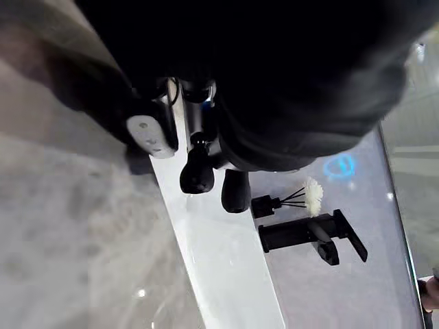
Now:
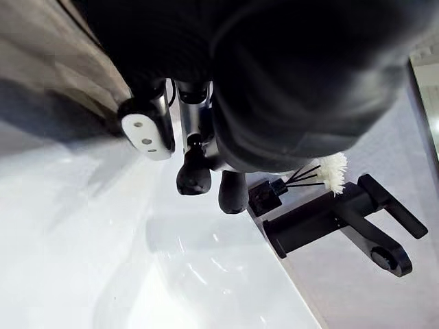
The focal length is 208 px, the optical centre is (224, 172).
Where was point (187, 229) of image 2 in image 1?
[210, 200]
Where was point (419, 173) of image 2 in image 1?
[385, 223]
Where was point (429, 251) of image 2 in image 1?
[391, 296]
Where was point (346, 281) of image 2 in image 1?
[314, 299]
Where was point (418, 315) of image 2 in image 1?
out of view
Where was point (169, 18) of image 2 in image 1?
on the gripper
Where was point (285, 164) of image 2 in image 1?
on the gripper
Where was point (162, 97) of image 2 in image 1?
on the gripper
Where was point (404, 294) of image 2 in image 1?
out of view
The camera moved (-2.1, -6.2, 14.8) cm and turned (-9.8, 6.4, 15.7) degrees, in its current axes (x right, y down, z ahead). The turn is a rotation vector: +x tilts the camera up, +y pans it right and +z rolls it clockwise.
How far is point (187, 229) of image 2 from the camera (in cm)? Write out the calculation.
In image 1: (210, 200)
Lens distortion: small
Corrected for the turn = (210, 200) rotated by (9.8, -6.4, -15.7) degrees = (190, 171)
Parallax in y = 171 − 229 = -58 px
Pixels from centre = 171 − 172 = -1 px
Depth = (focal length × move down − pixels from centre × move ahead) / parallax = (208 × (-6.2) − (-1) × 14.8) / (-58) = (-1289.6 − (-14.8)) / (-58) = -1274.8 / (-58) = 22.0 cm
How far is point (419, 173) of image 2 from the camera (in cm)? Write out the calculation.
In image 1: (385, 223)
Lens distortion: small
Corrected for the turn = (385, 223) rotated by (9.8, -6.4, -15.7) degrees = (352, 146)
Parallax in x = 352 − 419 = -67 px
Pixels from centre = 352 − 224 = 128 px
Depth = (focal length × move right − pixels from centre × move ahead) / parallax = (208 × (-2.1) − 128 × 14.8) / (-67) = (-436.8 − 1894.4) / (-67) = -2331.2 / (-67) = 34.8 cm
